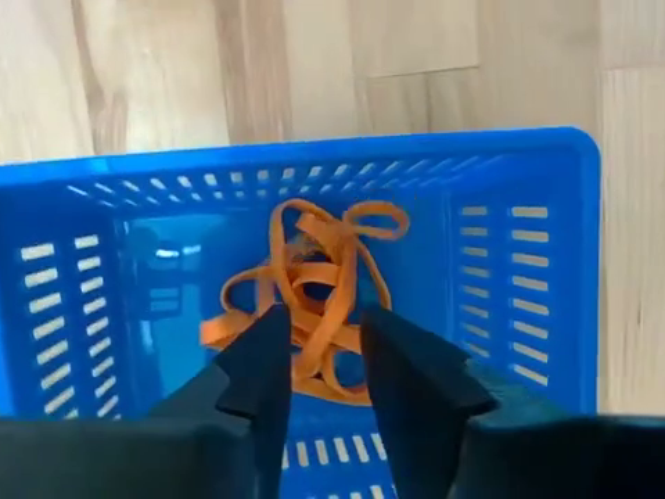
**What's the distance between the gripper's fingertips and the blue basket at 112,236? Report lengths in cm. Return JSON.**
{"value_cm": 8.9}

